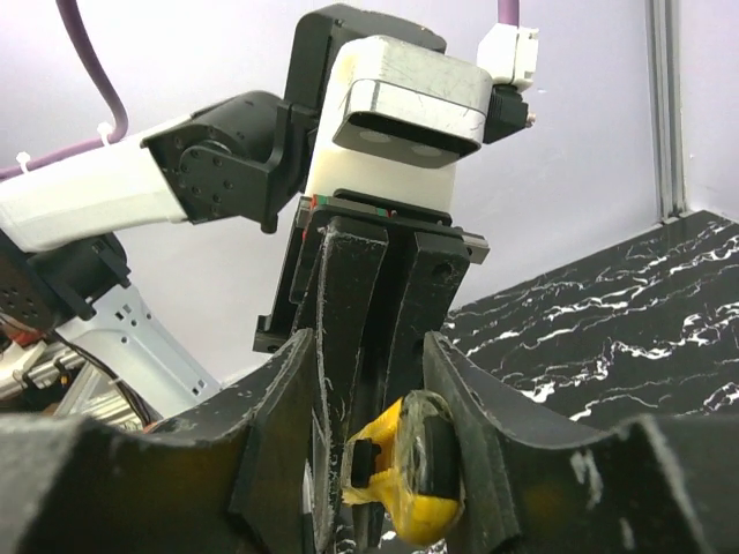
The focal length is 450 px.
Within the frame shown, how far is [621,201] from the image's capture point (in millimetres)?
809

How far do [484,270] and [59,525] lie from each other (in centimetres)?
83.4

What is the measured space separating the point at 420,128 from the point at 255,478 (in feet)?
0.340

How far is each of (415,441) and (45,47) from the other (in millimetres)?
724

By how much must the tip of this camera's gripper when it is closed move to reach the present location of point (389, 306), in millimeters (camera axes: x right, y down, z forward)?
(8, -10, 31)

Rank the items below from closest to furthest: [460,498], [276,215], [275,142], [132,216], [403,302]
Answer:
[460,498] → [403,302] → [275,142] → [276,215] → [132,216]

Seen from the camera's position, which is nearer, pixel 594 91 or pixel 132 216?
pixel 132 216

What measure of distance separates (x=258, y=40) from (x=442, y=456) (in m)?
0.647

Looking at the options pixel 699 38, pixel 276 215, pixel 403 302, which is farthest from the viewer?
pixel 699 38

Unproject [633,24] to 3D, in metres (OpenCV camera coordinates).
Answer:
(0.388, -0.385, 0.669)

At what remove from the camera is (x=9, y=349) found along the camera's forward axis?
4.420ft

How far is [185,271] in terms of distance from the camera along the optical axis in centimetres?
74.3

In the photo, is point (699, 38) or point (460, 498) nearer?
point (460, 498)

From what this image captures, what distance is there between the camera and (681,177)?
0.780 metres

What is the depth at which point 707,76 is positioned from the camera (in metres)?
0.654

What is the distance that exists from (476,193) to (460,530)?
721 millimetres

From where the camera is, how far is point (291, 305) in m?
0.205

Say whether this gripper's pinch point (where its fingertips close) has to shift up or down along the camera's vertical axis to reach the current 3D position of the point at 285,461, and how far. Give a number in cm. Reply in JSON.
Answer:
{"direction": "down", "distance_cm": 1.8}

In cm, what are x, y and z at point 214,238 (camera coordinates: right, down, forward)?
(-25.6, -7.0, 72.4)

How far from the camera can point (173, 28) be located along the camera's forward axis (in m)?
0.585

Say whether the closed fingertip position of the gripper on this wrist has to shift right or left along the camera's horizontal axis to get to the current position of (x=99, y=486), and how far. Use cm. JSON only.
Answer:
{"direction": "left", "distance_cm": 2.1}

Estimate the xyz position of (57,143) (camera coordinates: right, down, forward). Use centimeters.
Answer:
(-44.6, -19.4, 62.9)

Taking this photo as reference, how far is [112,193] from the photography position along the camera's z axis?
0.302 meters

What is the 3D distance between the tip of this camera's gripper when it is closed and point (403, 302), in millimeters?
28

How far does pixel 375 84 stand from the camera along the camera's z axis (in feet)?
0.414

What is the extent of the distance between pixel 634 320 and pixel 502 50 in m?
0.586

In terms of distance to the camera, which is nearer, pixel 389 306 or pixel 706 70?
pixel 389 306
